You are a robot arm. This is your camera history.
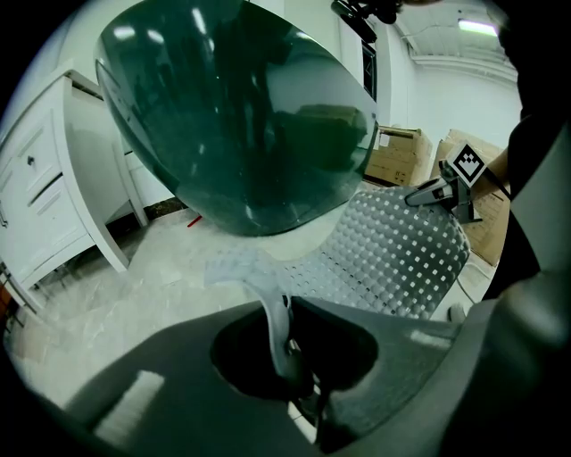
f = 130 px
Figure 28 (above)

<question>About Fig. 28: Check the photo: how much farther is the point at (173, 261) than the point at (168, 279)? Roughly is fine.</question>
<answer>It's 3 in deeper.</answer>
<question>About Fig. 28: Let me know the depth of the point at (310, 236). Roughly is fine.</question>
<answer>About 20 in from the camera.</answer>
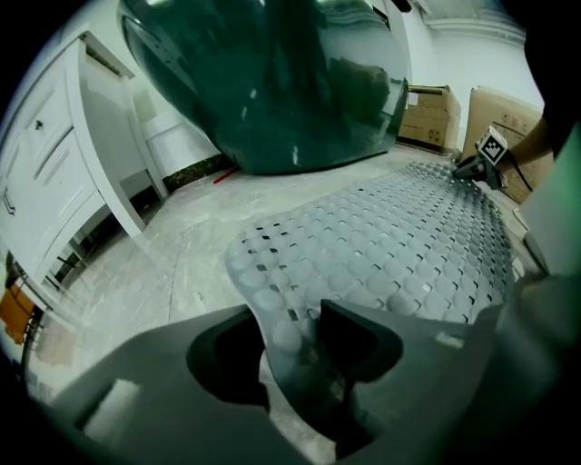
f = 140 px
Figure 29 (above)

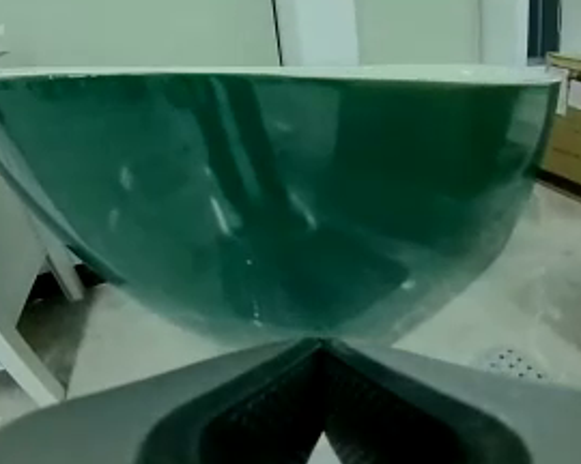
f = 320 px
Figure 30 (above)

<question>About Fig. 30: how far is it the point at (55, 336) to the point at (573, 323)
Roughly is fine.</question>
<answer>Roughly 50 in.</answer>
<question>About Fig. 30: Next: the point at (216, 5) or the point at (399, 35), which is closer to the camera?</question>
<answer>Should be the point at (216, 5).</answer>
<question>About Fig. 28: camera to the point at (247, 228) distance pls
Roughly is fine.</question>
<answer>Roughly 18 in.</answer>
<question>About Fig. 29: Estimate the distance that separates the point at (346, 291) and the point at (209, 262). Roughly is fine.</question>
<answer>Straight line: 8 in.</answer>
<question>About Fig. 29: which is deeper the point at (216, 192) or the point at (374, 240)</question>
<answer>The point at (216, 192) is further away.</answer>
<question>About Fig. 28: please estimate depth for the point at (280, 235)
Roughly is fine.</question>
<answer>Around 20 in.</answer>
